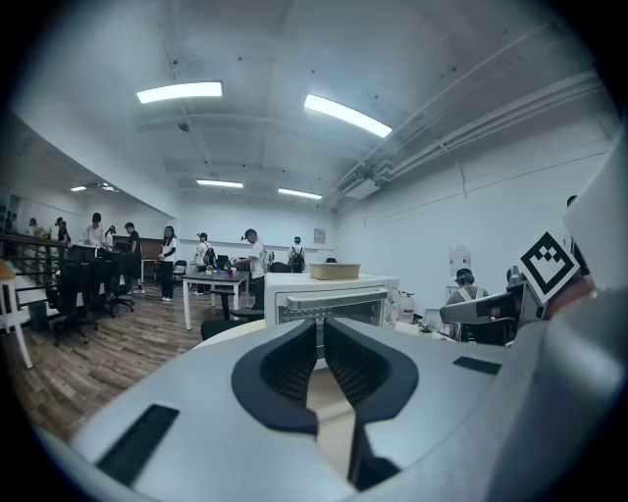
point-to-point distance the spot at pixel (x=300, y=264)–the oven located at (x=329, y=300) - 3.46 meters
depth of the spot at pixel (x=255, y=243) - 2.39 meters
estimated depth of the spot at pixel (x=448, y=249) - 1.79 meters
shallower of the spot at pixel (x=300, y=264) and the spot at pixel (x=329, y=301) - The spot at pixel (x=329, y=301)
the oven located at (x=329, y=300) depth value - 0.34 meters
